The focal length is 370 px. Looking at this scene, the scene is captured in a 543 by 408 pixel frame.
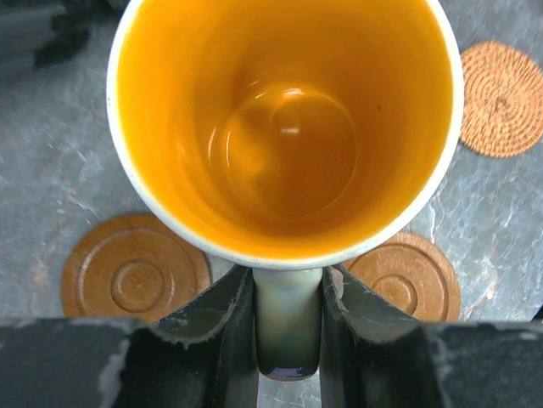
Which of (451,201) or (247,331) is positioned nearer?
(247,331)

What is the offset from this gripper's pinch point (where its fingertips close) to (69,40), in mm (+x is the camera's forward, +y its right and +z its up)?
(94, -137, 124)

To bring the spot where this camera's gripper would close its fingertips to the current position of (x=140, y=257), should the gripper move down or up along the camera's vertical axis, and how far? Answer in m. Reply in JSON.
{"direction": "down", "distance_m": 0.022}

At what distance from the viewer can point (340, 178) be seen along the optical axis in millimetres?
147

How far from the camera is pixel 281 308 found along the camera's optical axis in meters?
0.109

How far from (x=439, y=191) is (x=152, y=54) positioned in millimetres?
267

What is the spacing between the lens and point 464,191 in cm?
30.0

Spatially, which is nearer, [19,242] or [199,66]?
[199,66]

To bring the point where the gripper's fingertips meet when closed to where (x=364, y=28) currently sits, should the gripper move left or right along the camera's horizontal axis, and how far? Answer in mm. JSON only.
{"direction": "right", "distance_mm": 20}

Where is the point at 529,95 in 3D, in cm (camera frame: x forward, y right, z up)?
(30.2, 22.3, 9.4)

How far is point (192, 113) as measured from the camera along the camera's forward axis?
4.88 inches

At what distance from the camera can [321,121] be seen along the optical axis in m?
0.147

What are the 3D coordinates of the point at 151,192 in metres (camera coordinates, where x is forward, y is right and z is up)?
(0.084, -0.027, 0.003)

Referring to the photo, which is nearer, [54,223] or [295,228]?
[295,228]

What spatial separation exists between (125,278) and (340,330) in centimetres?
24.7

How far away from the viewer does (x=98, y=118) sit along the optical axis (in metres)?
0.295

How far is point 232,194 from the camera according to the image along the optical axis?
14.4cm

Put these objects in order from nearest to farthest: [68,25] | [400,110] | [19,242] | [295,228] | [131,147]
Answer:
[131,147] < [400,110] < [295,228] < [68,25] < [19,242]

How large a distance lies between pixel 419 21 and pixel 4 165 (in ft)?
1.032

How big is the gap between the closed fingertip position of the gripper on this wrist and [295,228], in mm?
17

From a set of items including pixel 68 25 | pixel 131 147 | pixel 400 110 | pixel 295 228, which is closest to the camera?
pixel 131 147

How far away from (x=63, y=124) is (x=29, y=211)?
71 mm

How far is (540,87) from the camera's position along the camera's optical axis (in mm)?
303

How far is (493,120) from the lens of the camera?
0.981ft

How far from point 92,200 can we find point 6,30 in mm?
126

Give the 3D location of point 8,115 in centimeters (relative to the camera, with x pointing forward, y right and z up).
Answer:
(29.3, -20.2, 6.8)

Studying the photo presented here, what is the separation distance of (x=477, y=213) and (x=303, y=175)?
22.3 cm
